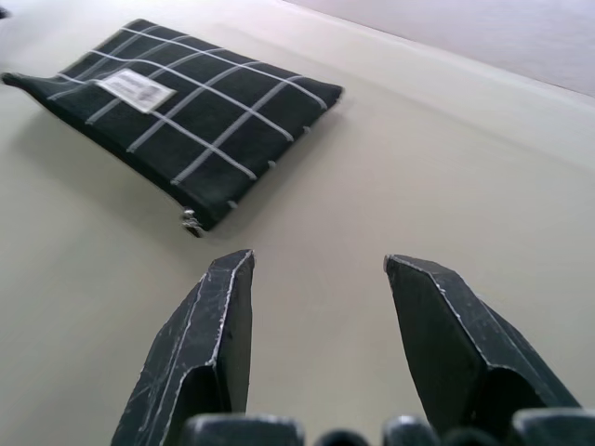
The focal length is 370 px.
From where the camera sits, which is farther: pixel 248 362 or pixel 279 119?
pixel 279 119

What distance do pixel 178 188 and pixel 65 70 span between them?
179 mm

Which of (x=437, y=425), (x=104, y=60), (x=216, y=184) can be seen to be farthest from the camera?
(x=104, y=60)

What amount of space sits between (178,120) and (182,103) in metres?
0.014

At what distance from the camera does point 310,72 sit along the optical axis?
256mm

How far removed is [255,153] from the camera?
0.669ft

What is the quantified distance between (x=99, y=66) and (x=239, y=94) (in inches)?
4.99

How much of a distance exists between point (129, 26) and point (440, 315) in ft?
1.113

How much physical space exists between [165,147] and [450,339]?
0.612 ft

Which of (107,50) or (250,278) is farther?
(107,50)

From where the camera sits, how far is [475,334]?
0.062m

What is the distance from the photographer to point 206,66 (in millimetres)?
246

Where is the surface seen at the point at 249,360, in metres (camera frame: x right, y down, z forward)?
(-0.009, 0.029, 0.077)

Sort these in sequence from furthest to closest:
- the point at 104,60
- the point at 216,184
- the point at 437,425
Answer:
the point at 104,60 > the point at 216,184 > the point at 437,425

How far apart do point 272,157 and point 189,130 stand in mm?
53

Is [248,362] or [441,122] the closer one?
[248,362]

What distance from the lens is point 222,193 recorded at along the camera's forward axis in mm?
190

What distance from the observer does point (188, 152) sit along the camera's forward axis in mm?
205

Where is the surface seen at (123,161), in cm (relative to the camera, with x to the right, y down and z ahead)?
(-10.0, -3.6, 21.5)

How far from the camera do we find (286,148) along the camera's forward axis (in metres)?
0.210

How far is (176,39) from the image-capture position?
10.97 inches

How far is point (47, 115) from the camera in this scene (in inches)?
10.33

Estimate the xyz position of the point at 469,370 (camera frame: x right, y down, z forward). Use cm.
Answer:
(2.9, 2.4, 6.0)
